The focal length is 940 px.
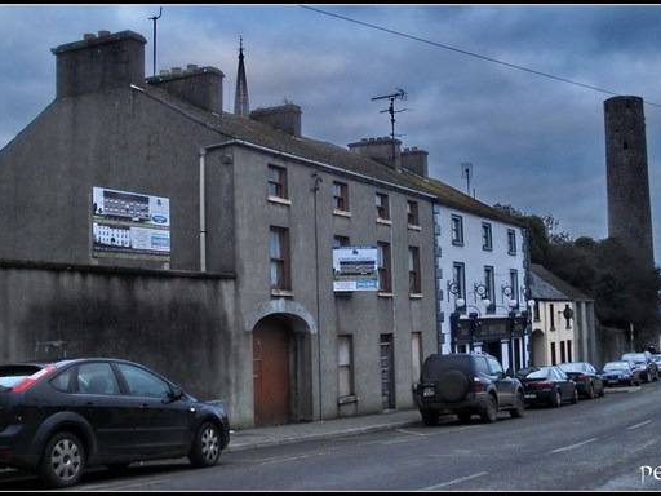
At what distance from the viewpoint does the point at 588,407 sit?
98.8ft

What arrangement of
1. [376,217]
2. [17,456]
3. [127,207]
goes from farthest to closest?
[376,217] → [127,207] → [17,456]

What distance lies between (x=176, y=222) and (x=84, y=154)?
12.5 ft

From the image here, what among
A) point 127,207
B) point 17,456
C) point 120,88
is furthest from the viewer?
point 120,88

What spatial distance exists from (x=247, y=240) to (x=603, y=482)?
1398 centimetres

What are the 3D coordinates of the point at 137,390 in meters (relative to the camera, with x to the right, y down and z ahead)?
(-2.75, 2.03, 13.41)

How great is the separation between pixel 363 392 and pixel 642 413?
825cm

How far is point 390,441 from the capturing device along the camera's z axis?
64.1 feet

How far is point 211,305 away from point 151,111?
6006 millimetres

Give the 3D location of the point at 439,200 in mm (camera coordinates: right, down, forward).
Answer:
(4016, -1735, 34438)

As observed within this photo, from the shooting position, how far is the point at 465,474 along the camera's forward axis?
41.2 feet

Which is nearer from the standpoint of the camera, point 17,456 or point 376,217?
point 17,456

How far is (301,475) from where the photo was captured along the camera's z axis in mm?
12774

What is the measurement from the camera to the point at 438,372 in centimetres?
2455

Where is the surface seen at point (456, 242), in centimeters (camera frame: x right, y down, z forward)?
(486, -22, 3611)

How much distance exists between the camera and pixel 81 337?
1909 centimetres

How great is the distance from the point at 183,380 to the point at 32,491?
396 inches

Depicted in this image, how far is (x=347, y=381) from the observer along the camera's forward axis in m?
28.3

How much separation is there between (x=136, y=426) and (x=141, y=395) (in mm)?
501

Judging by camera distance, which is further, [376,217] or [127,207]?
[376,217]

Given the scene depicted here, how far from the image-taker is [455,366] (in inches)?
963

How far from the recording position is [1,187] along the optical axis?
27.2 metres

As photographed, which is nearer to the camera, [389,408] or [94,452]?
[94,452]
